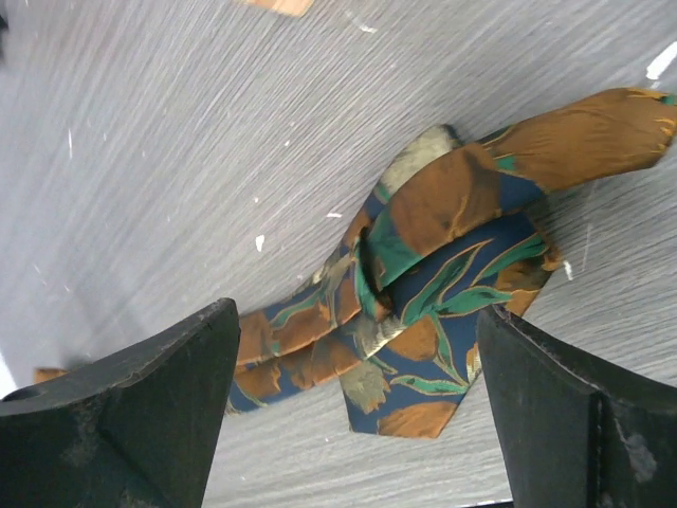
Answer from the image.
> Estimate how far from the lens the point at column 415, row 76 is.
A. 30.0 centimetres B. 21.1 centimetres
B. 21.1 centimetres
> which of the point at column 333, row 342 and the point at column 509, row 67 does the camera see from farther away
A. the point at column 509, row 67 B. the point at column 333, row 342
B. the point at column 333, row 342
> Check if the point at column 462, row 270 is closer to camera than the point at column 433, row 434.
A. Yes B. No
A. Yes
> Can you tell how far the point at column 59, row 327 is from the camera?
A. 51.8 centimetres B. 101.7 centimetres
A. 51.8 centimetres
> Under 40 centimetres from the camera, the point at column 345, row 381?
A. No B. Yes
B. Yes
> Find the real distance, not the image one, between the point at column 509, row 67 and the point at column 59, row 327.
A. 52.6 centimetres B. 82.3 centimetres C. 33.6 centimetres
A. 52.6 centimetres
